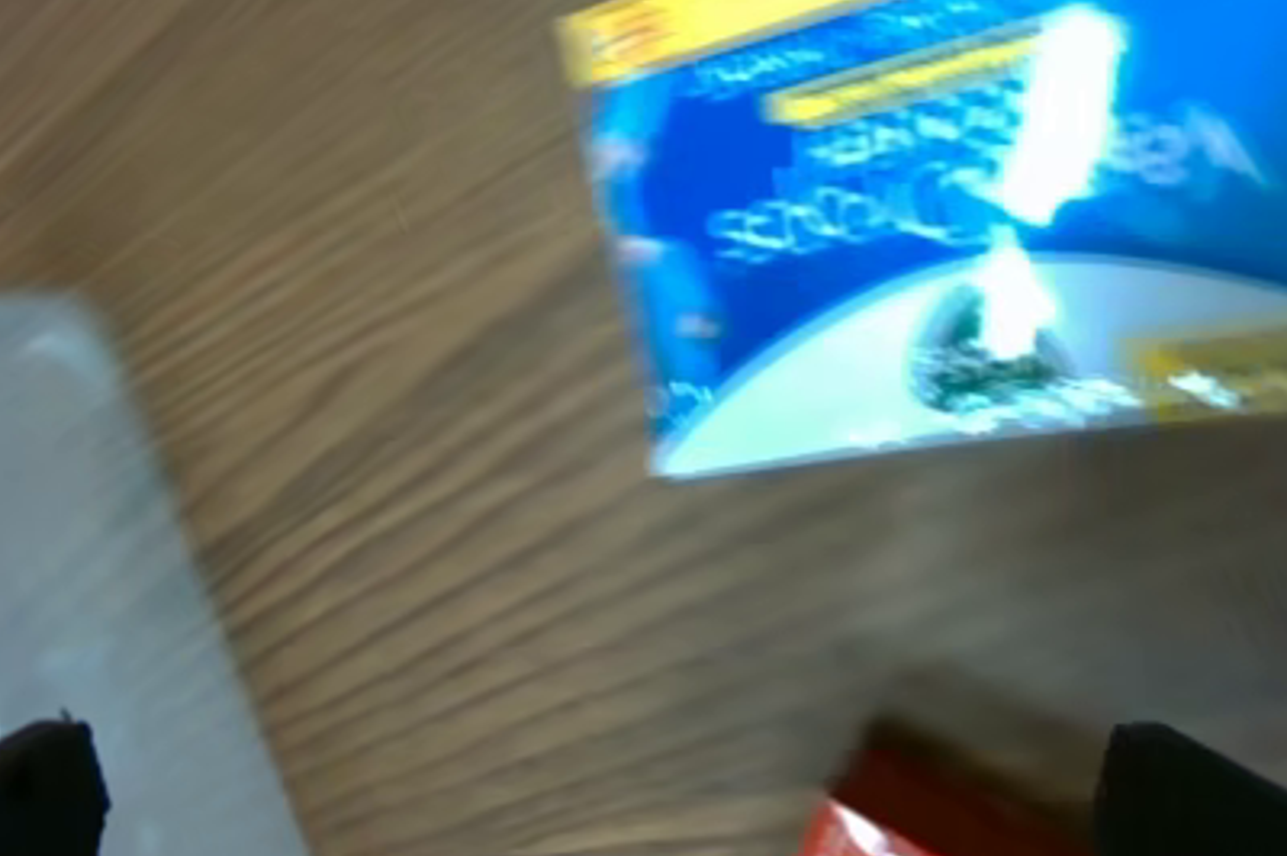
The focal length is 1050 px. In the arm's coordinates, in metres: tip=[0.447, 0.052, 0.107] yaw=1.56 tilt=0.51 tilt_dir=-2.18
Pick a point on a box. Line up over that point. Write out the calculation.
Box: pixel (1018, 159)
Where the gripper would land: (839, 501)
Offset right in the image ≈ 0.029 m
Offset up in the image ≈ 0.060 m
Image right, in the arm's axes = (cos(yaw), sin(yaw)) = (cos(1.56), sin(1.56)) = (0.011, 1.000)
Image up, in the arm's axes = (-sin(yaw), cos(yaw)) = (-1.000, 0.011)
Move = offset right · image right + offset up · image up = 0.029 · (0.011, 1.000) + 0.060 · (-1.000, 0.011) = (-0.060, 0.030) m
Target = tip + move = (0.447, 0.052) + (-0.060, 0.030) = (0.387, 0.082) m
Length of the move = √((-0.060)² + 0.030²) = 0.067 m
Lined up already (within 0.02 m)? 0.067 ≥ 0.02, so no
